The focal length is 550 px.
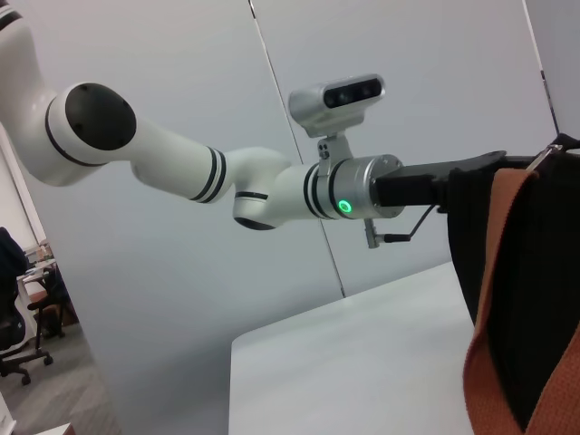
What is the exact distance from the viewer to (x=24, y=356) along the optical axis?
3.711 m

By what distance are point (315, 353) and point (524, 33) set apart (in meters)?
0.601

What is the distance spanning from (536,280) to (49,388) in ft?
11.157

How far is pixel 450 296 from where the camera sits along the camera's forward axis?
2.353ft

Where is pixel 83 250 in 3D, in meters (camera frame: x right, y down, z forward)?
(-0.308, 0.046, 0.803)

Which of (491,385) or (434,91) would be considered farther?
(434,91)

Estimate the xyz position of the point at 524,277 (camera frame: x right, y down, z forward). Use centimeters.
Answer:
(12.0, 3.1, 29.1)

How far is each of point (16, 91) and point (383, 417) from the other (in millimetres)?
418

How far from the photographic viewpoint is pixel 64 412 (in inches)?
106.52

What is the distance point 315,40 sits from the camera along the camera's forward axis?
2.698 ft

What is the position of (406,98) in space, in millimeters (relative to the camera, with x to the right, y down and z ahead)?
(171, -187, 854)

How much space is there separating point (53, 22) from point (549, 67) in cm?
74.4

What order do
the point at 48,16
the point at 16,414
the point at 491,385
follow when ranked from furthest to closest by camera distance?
1. the point at 16,414
2. the point at 48,16
3. the point at 491,385

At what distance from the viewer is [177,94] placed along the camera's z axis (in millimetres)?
802

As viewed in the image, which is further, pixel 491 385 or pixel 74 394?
pixel 74 394

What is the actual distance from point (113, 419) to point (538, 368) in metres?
2.481

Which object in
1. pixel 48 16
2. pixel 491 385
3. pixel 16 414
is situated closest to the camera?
pixel 491 385

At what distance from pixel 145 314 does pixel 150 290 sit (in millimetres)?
36

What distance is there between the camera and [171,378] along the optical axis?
0.835 metres

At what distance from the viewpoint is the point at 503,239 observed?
302 millimetres

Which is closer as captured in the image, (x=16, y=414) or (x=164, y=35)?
(x=164, y=35)

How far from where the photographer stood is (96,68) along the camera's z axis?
783mm

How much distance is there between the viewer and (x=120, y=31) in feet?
2.569
